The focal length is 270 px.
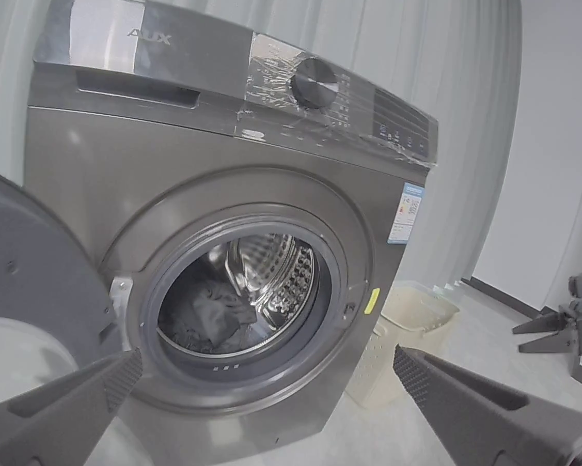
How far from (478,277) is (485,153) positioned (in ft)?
3.777

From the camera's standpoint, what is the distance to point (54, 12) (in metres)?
0.139

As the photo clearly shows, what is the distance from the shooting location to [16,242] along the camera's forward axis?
10.9cm

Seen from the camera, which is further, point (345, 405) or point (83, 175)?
point (345, 405)

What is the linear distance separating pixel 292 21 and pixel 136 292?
0.886 meters

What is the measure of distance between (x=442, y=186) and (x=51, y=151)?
1723 mm

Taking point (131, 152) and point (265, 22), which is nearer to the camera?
point (131, 152)

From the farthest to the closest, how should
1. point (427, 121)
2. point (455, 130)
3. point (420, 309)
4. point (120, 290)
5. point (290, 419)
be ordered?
point (455, 130) > point (420, 309) > point (290, 419) > point (427, 121) > point (120, 290)

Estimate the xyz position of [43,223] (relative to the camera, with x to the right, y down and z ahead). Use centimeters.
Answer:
(-15.8, -0.4, 13.0)

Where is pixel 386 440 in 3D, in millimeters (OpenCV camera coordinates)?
(300, 629, 682)

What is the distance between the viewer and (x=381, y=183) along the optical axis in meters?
0.409

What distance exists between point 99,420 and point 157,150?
0.240 meters

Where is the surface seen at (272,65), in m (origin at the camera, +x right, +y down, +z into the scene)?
(-0.017, -0.183, 0.262)

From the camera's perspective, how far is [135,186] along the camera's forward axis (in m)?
0.242

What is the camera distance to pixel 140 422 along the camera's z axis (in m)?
0.354

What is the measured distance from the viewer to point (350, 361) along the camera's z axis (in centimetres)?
56.3

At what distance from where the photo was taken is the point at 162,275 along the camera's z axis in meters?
0.295

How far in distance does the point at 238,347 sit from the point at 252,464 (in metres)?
0.344

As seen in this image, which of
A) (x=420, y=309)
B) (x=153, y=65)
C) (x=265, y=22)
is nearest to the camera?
(x=153, y=65)

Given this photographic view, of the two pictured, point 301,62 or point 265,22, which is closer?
point 301,62

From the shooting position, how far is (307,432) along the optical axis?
2.045 ft

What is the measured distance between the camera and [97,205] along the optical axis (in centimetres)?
22.9

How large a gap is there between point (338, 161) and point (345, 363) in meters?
0.437
